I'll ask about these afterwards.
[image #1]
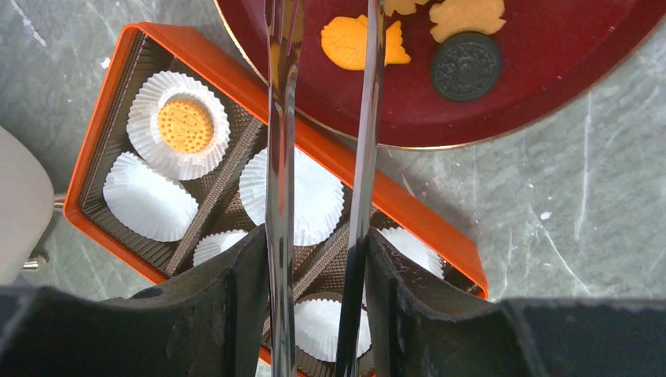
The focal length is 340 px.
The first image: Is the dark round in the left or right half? Right
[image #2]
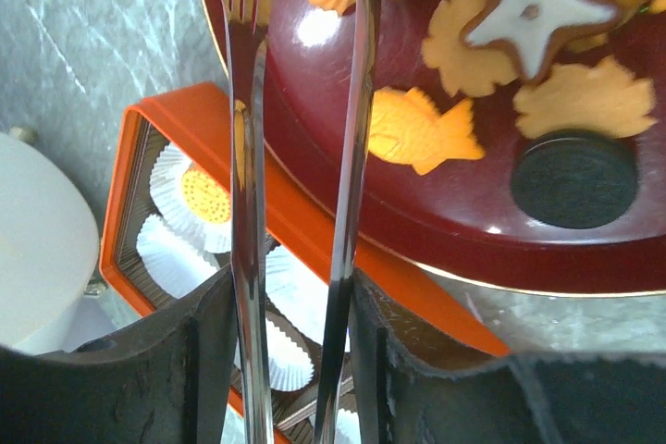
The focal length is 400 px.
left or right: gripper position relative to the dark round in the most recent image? Left
